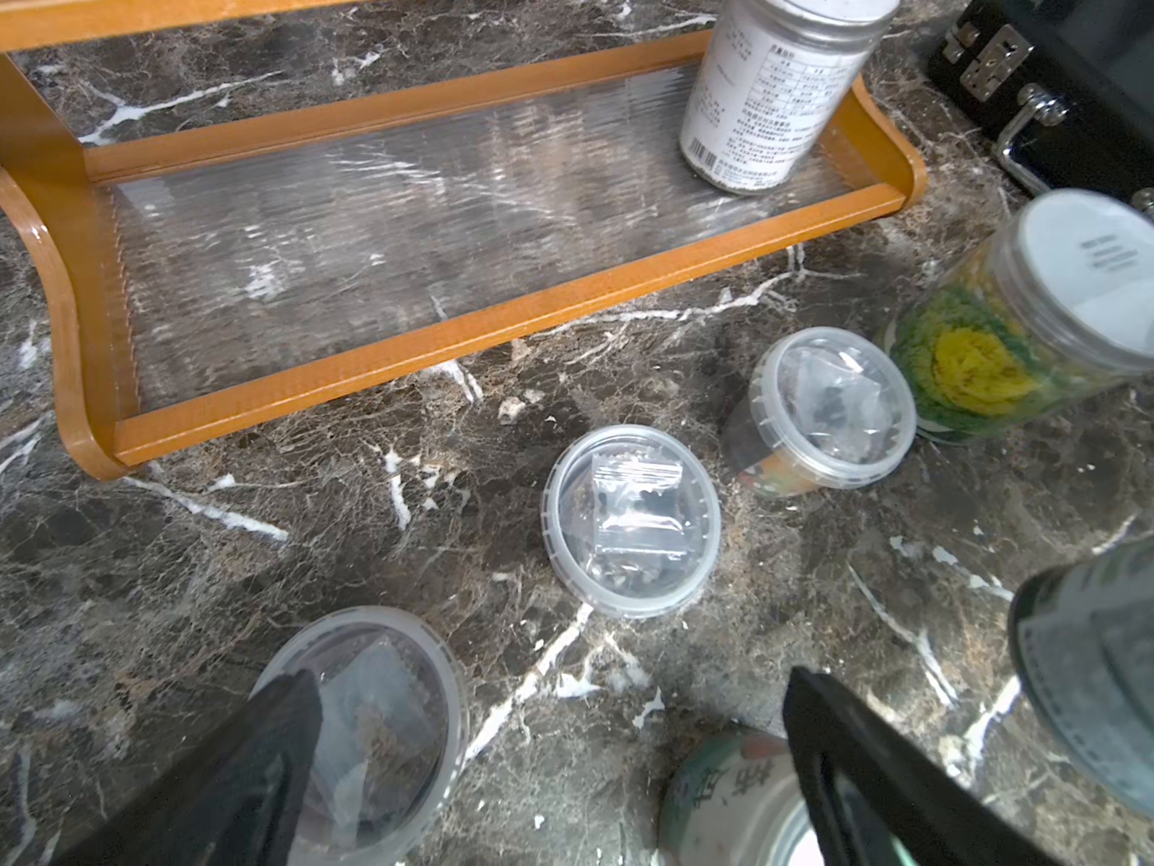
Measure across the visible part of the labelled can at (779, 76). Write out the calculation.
True size ≈ 7.4 cm
Endpoints: (712, 34), (834, 110)
Apparent size = √((834 − 712)² + (110 − 34)²) = 144 px
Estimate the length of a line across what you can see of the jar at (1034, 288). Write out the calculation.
True size ≈ 8.2 cm
Endpoints: (1008, 223), (1079, 399)
Apparent size = √((1079 − 1008)² + (399 − 223)²) = 190 px
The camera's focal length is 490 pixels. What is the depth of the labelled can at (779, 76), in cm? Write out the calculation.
Depth = focal length × true size / apparent size = 490 × 7.4 / 144 = 25.2 cm
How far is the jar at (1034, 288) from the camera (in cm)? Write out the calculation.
Depth = focal length × true size / apparent size = 490 × 8.2 / 190 = 21.1 cm
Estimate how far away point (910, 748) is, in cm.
7.4
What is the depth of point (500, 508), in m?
0.247
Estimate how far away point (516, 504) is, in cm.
24.8
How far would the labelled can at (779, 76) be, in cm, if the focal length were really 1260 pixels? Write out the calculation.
Depth = focal length × true size / apparent size = 1260 × 7.4 / 144 = 64.8 cm
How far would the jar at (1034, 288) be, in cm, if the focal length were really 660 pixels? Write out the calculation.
Depth = focal length × true size / apparent size = 660 × 8.2 / 190 = 28.5 cm
